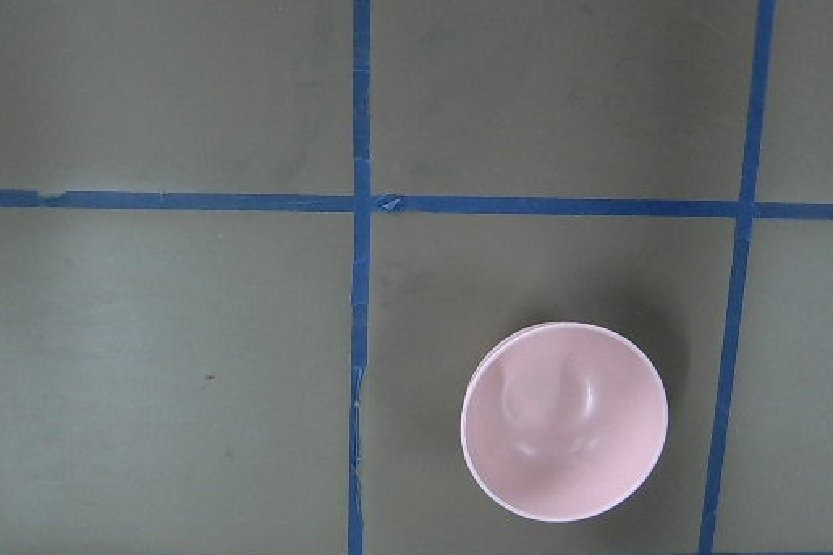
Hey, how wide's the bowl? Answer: 117 mm.
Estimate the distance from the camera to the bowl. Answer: 478 mm.
